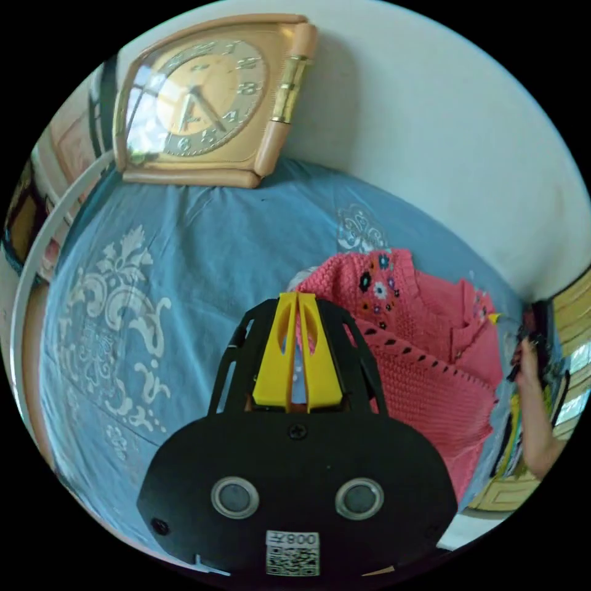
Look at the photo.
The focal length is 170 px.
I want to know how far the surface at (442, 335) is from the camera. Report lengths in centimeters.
Depth: 29 cm.
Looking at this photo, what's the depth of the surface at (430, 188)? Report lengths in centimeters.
Approximately 37 cm.
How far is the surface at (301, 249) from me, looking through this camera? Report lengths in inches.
The surface at (301, 249) sits about 11 in away.
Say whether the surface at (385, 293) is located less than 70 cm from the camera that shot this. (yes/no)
Yes.
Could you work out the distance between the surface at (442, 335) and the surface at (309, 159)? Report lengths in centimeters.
roughly 55 cm
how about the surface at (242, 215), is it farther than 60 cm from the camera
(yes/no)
No.
